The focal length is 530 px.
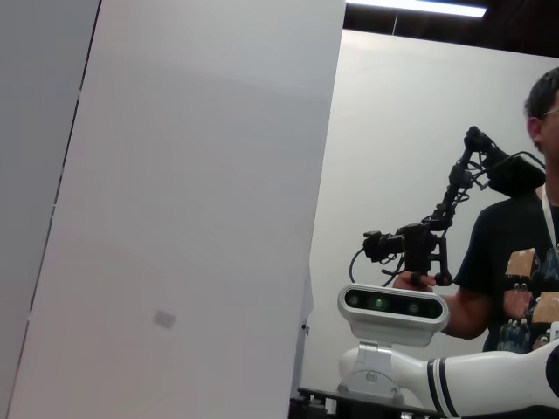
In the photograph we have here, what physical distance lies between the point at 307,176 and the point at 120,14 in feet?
1.34

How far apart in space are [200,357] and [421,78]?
2.09 metres

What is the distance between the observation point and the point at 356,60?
8.347 ft

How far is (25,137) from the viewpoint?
28.72 inches

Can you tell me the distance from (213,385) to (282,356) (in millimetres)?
110

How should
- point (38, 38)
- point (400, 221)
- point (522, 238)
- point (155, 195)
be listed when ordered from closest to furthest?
1. point (38, 38)
2. point (155, 195)
3. point (522, 238)
4. point (400, 221)

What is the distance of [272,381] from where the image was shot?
788 mm

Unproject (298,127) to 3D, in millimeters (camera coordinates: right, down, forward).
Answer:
(39, -135, 844)

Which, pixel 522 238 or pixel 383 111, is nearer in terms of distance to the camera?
pixel 522 238

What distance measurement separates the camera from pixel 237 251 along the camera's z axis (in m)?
0.82

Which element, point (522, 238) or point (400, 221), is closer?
point (522, 238)

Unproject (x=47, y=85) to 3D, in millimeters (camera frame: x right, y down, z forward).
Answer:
(-322, -181, 767)

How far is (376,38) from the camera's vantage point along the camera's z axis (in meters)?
2.57

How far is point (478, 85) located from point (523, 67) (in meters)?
0.24

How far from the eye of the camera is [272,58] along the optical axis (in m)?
0.86

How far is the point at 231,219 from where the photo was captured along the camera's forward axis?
828 mm

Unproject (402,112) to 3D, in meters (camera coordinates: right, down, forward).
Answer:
(0.598, -0.466, 2.485)

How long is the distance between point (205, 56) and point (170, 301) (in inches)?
15.63

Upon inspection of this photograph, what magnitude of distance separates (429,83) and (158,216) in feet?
6.62

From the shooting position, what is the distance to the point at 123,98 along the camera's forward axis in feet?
2.83

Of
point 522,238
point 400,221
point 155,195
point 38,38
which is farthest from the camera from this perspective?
point 400,221

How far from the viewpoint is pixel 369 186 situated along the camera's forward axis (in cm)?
240.9

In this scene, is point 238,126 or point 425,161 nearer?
point 238,126
